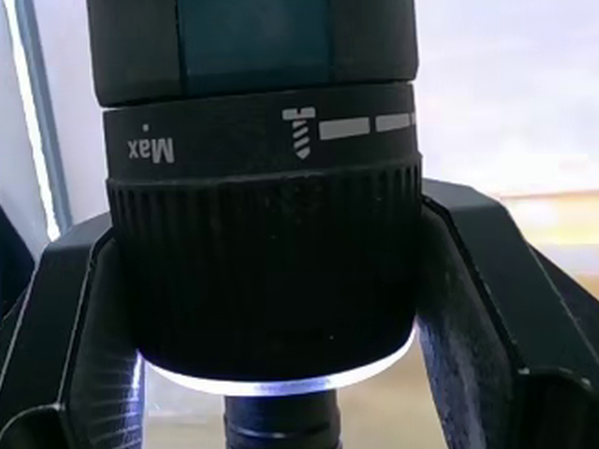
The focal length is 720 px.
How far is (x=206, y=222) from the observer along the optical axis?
0.258 ft

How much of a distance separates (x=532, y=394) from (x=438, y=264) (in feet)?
0.070

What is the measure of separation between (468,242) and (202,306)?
30 millimetres

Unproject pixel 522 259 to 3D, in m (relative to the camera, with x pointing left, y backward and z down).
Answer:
(-0.022, -0.076, 0.003)

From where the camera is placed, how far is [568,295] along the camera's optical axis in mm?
72

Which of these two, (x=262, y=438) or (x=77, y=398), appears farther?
(x=262, y=438)

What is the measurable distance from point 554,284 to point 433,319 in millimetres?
19

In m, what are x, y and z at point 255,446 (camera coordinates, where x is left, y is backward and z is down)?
(0.006, -0.093, 0.028)

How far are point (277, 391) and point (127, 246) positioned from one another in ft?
0.081

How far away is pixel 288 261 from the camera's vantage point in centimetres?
8.1

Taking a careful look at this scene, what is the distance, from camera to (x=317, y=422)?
0.092 m

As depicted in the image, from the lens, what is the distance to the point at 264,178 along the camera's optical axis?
7.7cm

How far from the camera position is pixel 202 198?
77 millimetres

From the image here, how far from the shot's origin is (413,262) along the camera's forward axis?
0.091 m

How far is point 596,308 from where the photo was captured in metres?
0.071

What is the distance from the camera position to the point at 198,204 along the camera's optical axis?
0.078 meters

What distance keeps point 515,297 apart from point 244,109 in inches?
1.28

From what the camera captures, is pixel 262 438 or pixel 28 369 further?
pixel 262 438

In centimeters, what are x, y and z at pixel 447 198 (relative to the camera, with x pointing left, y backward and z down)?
(-1.8, -9.1, -0.3)
